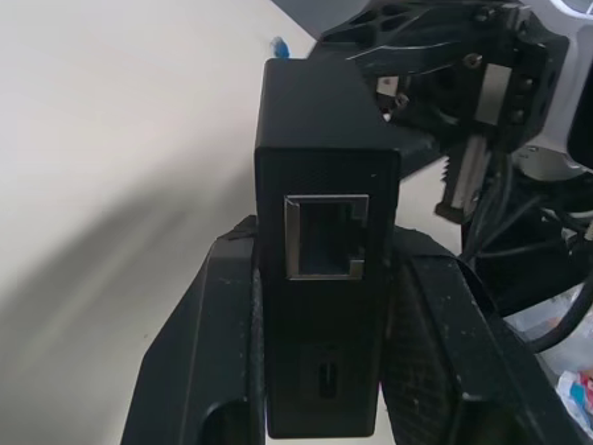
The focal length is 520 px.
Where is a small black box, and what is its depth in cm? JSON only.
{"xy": [328, 157], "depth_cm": 7.3}
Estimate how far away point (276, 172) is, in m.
0.07
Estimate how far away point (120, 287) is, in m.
0.20
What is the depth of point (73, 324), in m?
0.18
